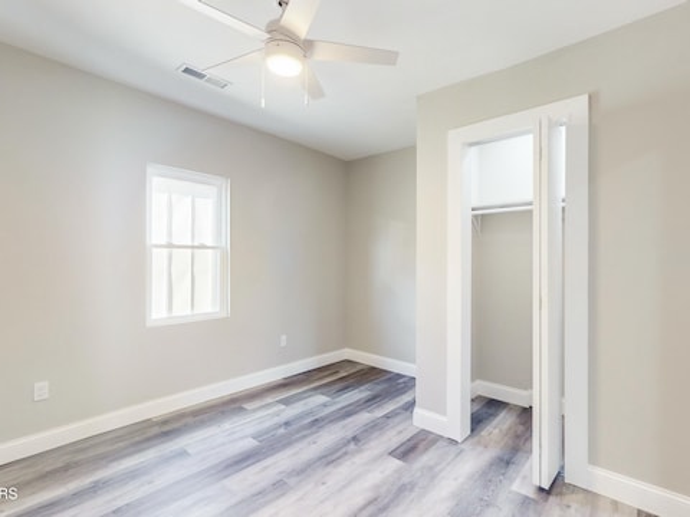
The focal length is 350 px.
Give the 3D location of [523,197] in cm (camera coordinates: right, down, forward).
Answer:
(160, -54, 305)

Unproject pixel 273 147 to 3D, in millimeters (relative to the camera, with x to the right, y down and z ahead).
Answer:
(-771, -1236, 4002)

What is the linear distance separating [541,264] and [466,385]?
117 cm

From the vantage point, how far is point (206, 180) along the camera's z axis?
3.51 metres

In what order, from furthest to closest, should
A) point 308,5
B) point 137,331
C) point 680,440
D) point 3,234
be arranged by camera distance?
point 137,331, point 3,234, point 680,440, point 308,5

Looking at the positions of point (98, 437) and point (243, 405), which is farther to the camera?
point (243, 405)

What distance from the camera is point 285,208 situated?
13.6ft

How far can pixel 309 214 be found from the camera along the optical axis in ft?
14.5

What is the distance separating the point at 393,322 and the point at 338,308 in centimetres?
82

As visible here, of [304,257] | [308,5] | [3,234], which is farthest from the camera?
[304,257]

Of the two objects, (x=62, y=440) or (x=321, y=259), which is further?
(x=321, y=259)

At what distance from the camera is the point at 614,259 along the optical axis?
193 cm

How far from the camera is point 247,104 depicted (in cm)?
320

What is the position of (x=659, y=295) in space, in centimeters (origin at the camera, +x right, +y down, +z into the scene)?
(170, 20, 180)

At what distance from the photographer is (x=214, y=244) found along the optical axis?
11.9 ft

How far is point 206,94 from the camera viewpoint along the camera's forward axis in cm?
305

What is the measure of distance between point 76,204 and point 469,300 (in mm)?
3005

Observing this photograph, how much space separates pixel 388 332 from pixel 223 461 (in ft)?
7.95

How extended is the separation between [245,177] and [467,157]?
225 cm

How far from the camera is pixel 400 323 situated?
427 centimetres

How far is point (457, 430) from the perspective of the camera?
2613mm

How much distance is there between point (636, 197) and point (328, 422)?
2.67 m

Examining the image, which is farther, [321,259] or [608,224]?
[321,259]
